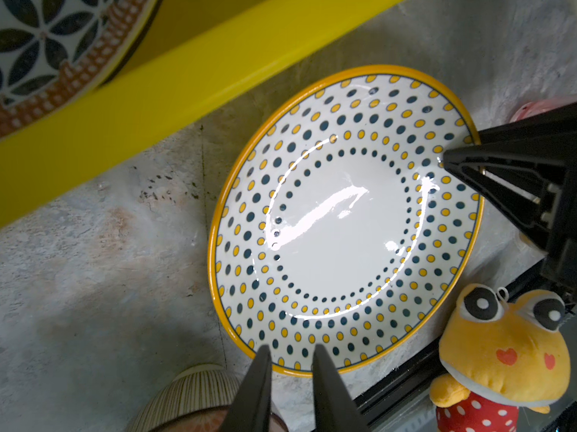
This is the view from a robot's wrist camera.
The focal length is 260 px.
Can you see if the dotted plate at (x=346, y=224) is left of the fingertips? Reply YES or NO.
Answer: NO
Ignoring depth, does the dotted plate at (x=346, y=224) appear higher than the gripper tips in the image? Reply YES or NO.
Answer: YES
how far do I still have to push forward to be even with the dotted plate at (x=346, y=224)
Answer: 10.9 centimetres
